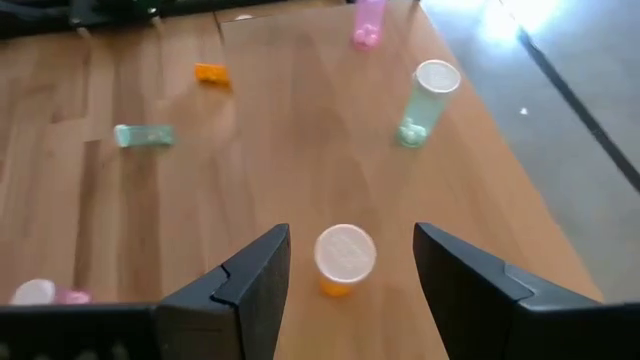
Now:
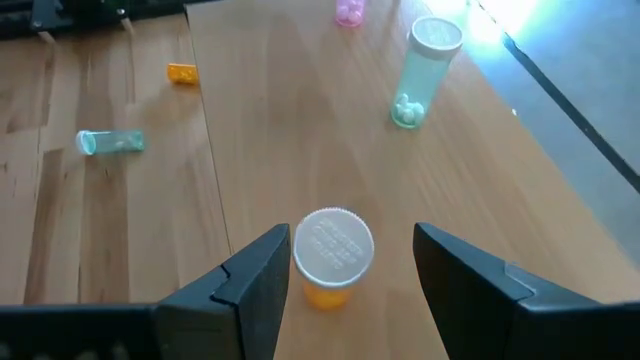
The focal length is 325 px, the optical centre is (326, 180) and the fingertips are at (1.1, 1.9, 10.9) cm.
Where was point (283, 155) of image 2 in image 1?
[303, 166]
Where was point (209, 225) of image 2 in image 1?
[232, 216]
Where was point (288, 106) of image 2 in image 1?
[309, 122]
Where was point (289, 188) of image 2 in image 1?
[307, 194]
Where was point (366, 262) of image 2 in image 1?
[369, 267]
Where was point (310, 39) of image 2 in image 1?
[329, 59]
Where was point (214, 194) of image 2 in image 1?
[236, 188]
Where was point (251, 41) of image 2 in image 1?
[278, 60]
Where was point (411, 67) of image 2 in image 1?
[415, 102]
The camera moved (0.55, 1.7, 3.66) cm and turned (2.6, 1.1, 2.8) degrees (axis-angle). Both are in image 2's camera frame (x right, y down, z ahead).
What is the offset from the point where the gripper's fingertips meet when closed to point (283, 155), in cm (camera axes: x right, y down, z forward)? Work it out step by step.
Match in image 1: (303, 166)
Lens distortion: small
Without the rotation = (303, 166) rotated by (-2.6, -1.1, -2.8) degrees = (296, 182)
Parallax in y = 182 - 155 = 27 px
Pixels from centre = 182 - 180 = 2 px
Depth = (focal length × move down - pixels from centre × move ahead) / parallax = (325 × 1.7 - 2 × 3.66) / 27 = (552.5 - 7.32) / 27 = 545.18 / 27 = 20.2 cm
Right of the camera = (x - centre x) × depth / focal length = (283 - 326) × 20.2 / 325 = -2.7 cm
Down from the camera = (y - centre y) × depth / focal length = (155 - 180) × 20.2 / 325 = -1.6 cm
Offset = (right, down, depth) - fingertips = (-2.7, -1.6, 20.2) - (1.1, 1.9, 10.9) = (-3.8, -3.5, 9.3) cm
Would the fingertips close on that exact spot? no
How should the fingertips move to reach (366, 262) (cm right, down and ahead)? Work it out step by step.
Match in image 1: (369, 267)
Lens distortion: small
Without the rotation = (369, 267) rotated by (-2.6, -1.1, -2.8) degrees = (368, 281)
Parallax in y = 281 - 262 = 19 px
Pixels from centre = 281 - 180 = 101 px
Depth = (focal length × move down - pixels from centre × move ahead) / parallax = (325 × 1.7 - 101 × 3.66) / 19 = (552.5 - 369.66) / 19 = 182.84 / 19 = 9.6 cm
Right of the camera = (x - centre x) × depth / focal length = (366 - 326) × 9.6 / 325 = 1.2 cm
Down from the camera = (y - centre y) × depth / focal length = (262 - 180) × 9.6 / 325 = 2.4 cm
Offset = (right, down, depth) - fingertips = (1.2, 2.4, 9.6) - (1.1, 1.9, 10.9) = (0.1, 0.5, -1.3) cm
Would the fingertips close on that exact spot? yes
